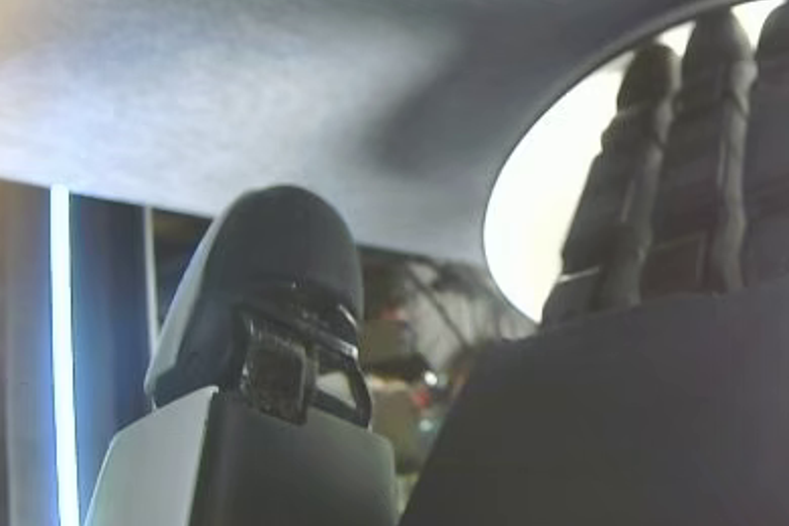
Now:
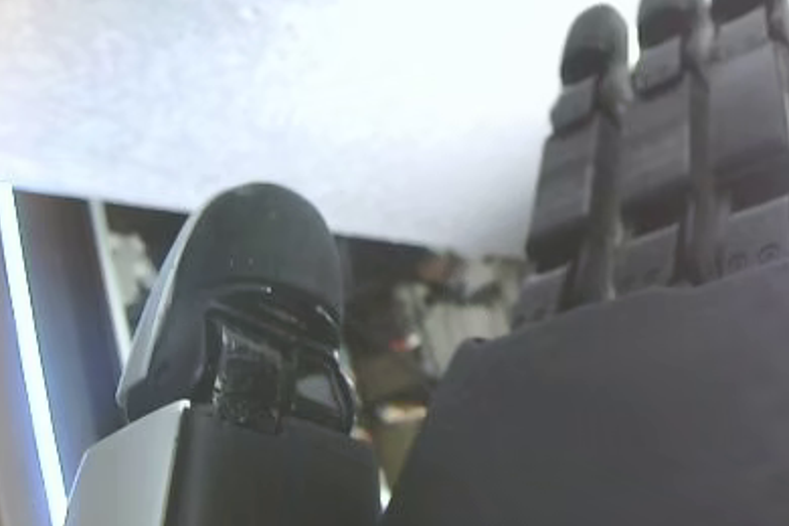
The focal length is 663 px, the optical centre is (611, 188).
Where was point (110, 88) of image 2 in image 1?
[250, 175]
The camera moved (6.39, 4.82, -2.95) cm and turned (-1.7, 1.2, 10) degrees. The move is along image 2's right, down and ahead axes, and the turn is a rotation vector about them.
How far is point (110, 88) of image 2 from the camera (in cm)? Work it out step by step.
Match in image 1: (250, 175)
Lens distortion: small
Corrected for the turn = (250, 175) rotated by (1.7, -1.2, -10) degrees = (234, 220)
Disparity in y = 220 - 88 = 132 px
Pixels from centre = 220 - 188 = 32 px
Depth = (focal length × move down - pixels from centre × move ahead) / disparity = (663 × 4.82 - 32 × (-2.95)) / 132 = (3195.66 - (-94.4)) / 132 = 3290.06 / 132 = 24.9 cm
